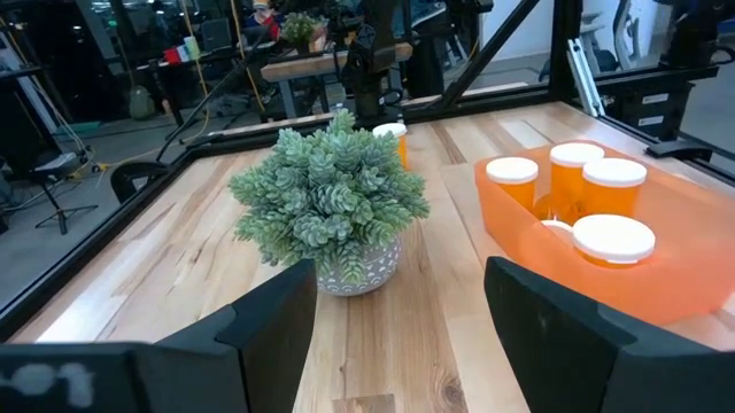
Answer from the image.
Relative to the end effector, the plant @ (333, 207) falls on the left.
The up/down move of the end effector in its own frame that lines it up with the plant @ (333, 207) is 2.9 cm down.
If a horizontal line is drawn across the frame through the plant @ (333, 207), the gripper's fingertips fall below it.
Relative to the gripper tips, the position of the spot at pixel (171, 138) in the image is higher.
